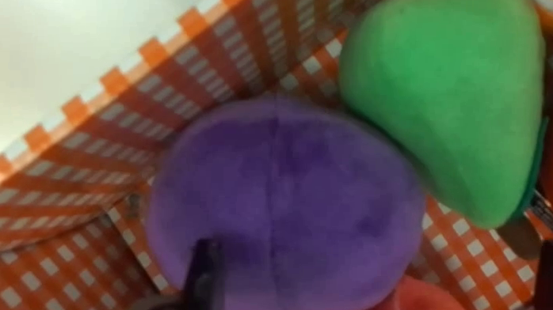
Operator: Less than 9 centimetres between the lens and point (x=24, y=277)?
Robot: no
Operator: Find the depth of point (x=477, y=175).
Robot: 17.4 centimetres
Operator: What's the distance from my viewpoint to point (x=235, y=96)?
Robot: 19.5 centimetres
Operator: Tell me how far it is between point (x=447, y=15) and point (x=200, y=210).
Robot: 8.7 centimetres
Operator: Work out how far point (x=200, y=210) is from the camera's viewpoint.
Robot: 16.5 centimetres
